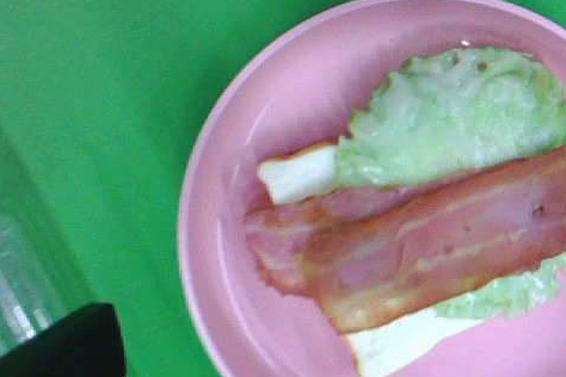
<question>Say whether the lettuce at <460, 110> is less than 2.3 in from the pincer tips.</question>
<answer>No</answer>
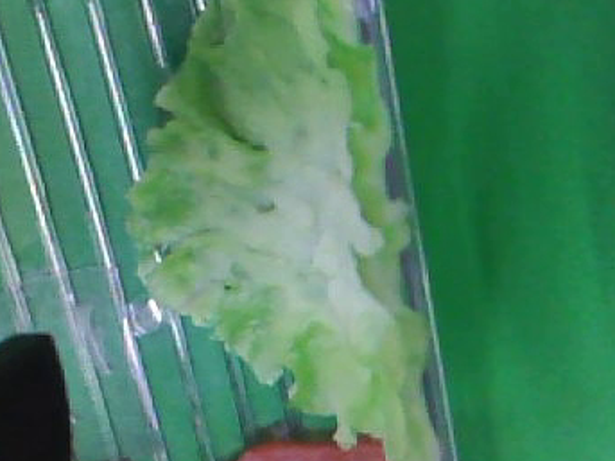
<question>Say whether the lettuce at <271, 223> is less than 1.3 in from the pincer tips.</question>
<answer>No</answer>
